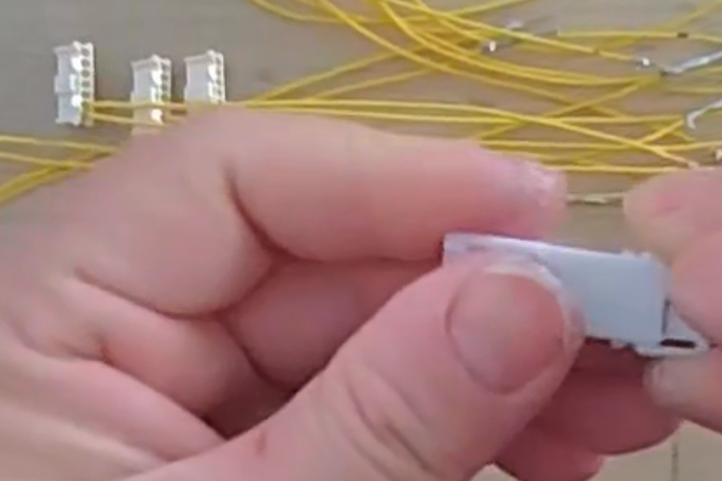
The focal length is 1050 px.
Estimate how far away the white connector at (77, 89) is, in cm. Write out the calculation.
Endpoints: (74, 41), (74, 127)
Real span ≈ 2.1 cm
Apparent span = 127 − 41 = 86 px
Depth = focal length × real span ÷ apparent span = 1050 × 2.1 ÷ 86 = 25.6 cm
